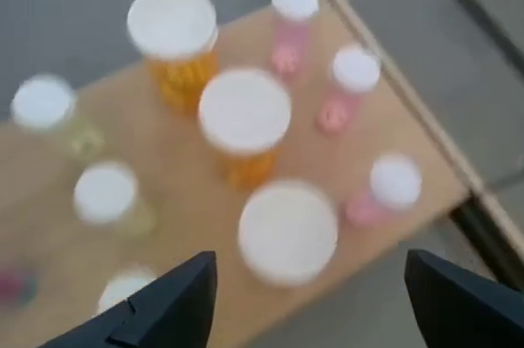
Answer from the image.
Suppose a straight sweep across the picture passes the small pink medicine bottle seen at (x=388, y=197) and then the white cap seen at (x=288, y=226). Does it end on the right or left side?
[a] right
[b] left
Answer:
[b]
If this photo were printed on clear film and viewed from the front, would the white cap seen at (x=288, y=226) be on the right or left of the small pink medicine bottle seen at (x=388, y=197)?
[a] right
[b] left
Answer:
[b]
